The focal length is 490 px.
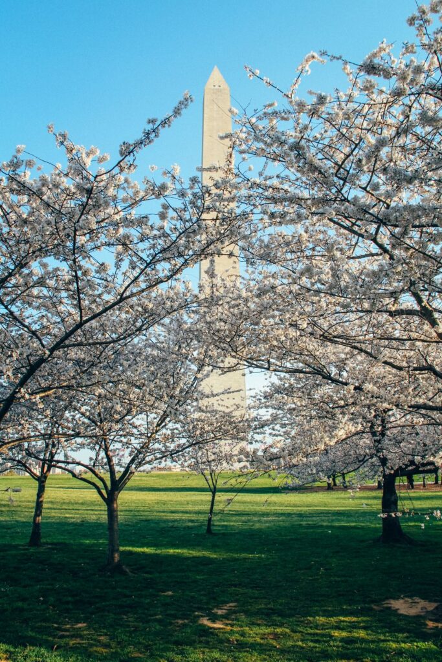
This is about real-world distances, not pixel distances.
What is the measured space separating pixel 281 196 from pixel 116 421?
535cm

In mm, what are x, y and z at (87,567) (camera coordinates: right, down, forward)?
(-2653, 4696, 9727)

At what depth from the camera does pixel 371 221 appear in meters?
3.60

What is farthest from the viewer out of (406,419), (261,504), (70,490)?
(70,490)

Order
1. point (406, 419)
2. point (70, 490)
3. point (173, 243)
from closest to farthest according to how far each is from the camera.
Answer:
point (173, 243)
point (406, 419)
point (70, 490)

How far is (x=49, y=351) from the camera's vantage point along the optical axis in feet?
14.4

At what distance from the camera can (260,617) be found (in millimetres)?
6848

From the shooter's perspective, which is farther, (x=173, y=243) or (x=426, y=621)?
(x=426, y=621)

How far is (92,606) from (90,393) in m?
4.12

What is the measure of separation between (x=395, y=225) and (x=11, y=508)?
22.5 meters

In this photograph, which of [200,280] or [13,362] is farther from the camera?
[200,280]

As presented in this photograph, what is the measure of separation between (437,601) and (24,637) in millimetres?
5905

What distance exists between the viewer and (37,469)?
13688 mm

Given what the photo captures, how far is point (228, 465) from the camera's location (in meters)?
11.1

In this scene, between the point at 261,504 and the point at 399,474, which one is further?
the point at 261,504

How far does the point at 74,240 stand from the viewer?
3.95 meters

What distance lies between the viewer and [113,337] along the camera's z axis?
7.57m

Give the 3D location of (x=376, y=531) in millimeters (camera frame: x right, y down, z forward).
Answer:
(4839, 6215, 15242)

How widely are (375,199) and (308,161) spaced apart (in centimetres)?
74

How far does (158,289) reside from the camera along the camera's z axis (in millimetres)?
7605

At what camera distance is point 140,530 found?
15.7 meters

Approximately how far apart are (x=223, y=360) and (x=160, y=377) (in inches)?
65.1

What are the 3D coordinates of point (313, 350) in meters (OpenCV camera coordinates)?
(1.15, 0.24, 6.08)
